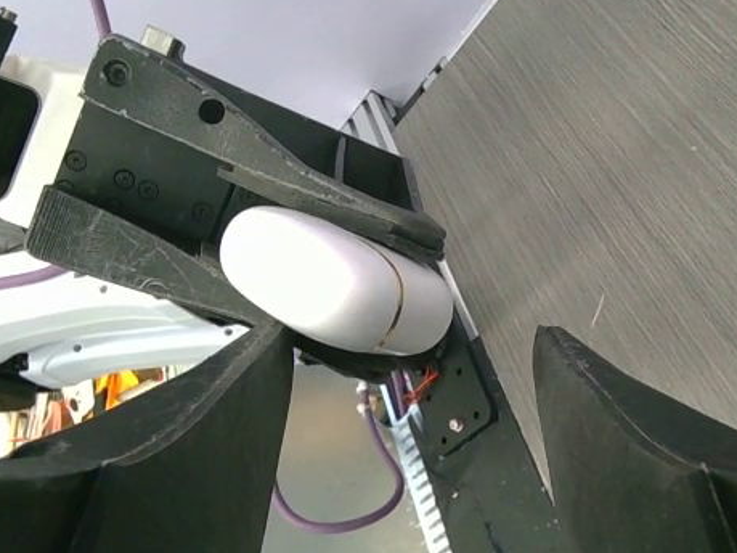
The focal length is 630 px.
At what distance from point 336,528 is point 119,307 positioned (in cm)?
20.4

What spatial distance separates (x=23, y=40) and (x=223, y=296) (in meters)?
0.536

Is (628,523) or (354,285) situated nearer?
(628,523)

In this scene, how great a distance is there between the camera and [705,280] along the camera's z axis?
36.9cm

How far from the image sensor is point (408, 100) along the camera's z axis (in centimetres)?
69.6

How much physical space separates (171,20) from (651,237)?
474 millimetres

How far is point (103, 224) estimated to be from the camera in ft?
0.635

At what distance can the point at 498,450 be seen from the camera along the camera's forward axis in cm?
47.1

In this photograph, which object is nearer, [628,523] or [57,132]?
[628,523]

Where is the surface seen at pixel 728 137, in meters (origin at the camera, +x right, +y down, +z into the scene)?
(0.226, -0.087, 0.374)

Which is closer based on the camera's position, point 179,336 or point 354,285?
point 354,285

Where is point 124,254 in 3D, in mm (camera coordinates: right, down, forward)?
(-72, -7, 192)

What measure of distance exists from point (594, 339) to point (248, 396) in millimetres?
360

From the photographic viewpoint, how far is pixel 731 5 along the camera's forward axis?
1.272 feet

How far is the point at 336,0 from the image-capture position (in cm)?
62.2

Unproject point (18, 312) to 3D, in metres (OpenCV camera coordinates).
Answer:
(-0.209, 0.021, 0.393)

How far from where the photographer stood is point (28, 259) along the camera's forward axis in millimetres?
402

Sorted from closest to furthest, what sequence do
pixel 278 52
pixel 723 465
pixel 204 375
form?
pixel 723 465 → pixel 204 375 → pixel 278 52

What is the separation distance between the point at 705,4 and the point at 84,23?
20.51 inches

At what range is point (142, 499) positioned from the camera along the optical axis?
0.072 meters

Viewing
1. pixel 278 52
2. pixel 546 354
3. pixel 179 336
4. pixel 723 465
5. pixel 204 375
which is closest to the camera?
pixel 723 465

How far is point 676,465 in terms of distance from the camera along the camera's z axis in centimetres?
6.4

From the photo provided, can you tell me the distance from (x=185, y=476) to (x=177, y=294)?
0.341 feet
